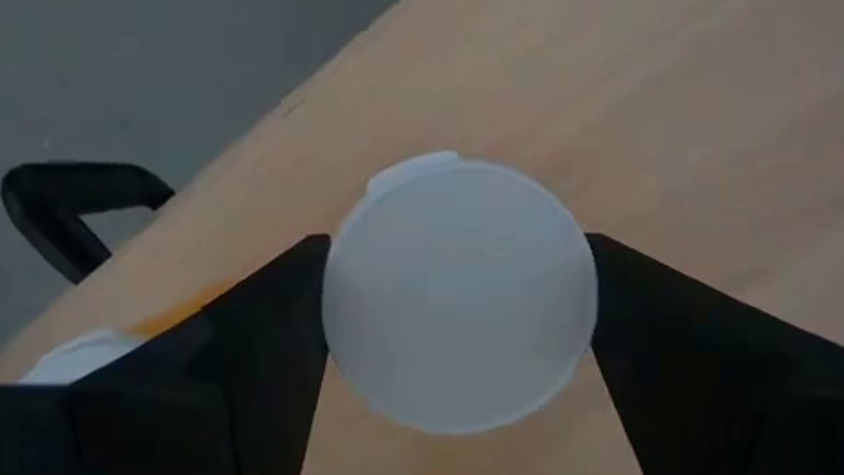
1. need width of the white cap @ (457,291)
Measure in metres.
0.045 metres.
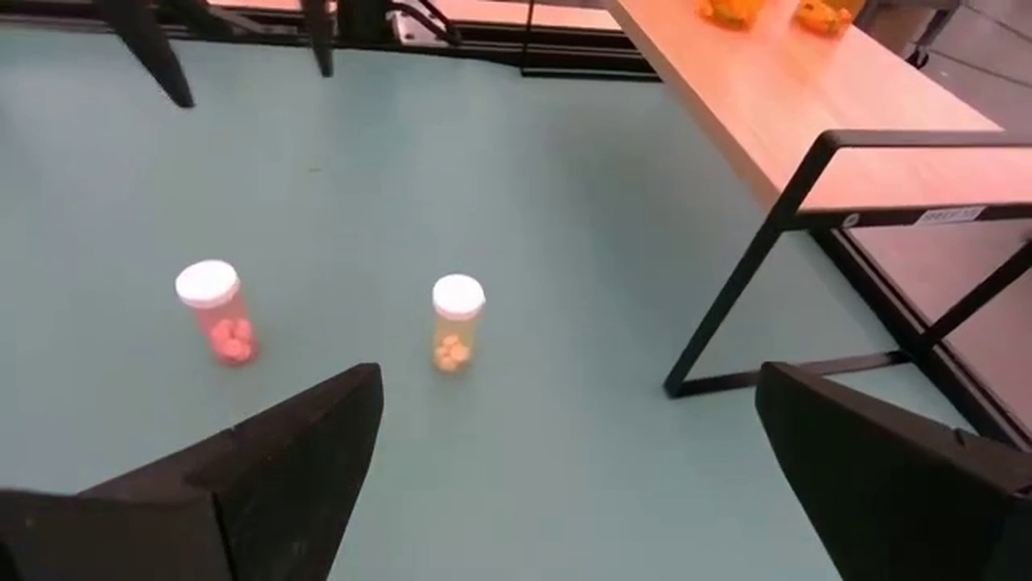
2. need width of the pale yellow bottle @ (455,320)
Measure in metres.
0.022 metres.
